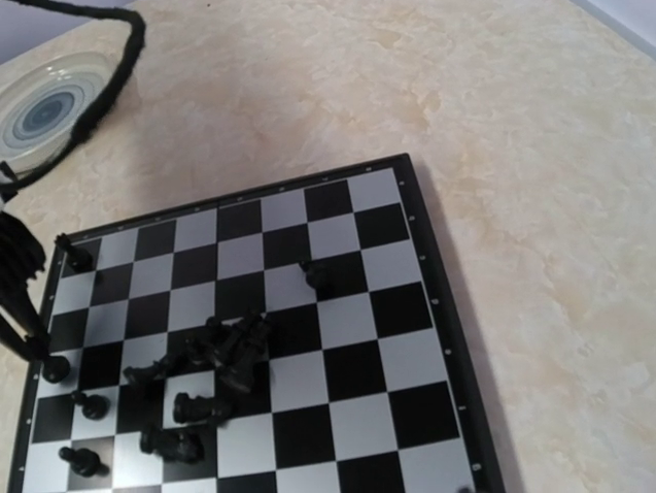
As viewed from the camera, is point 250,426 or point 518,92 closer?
point 250,426

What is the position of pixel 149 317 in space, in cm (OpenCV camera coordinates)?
(-11.6, 4.6, 33.0)

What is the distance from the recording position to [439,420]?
25.6 cm

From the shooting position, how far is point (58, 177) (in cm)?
47.0

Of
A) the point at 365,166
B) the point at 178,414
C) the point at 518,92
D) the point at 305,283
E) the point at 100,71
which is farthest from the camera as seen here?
the point at 100,71

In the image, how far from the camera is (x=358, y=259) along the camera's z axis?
1.063 feet

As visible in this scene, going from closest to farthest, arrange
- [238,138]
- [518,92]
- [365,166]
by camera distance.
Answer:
[365,166]
[518,92]
[238,138]

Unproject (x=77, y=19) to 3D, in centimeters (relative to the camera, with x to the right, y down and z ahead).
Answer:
(-37.1, -33.7, 69.8)

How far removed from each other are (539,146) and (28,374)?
39.6 centimetres

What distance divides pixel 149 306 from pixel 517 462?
241 mm

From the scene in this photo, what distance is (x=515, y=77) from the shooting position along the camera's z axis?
420 millimetres

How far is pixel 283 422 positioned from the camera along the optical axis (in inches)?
10.67

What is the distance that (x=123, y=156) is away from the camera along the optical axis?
0.47m

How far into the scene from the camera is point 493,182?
14.15 inches

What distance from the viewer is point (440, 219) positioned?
1.149 feet

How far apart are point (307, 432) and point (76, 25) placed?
0.71 metres

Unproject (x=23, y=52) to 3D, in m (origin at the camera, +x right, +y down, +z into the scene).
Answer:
(-0.470, -0.300, 0.714)

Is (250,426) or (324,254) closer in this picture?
(250,426)

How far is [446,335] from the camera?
0.926ft

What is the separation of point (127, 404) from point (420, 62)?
1.210 feet

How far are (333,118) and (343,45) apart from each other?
0.11m

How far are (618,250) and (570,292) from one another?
47 millimetres

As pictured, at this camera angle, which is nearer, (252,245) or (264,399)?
(264,399)
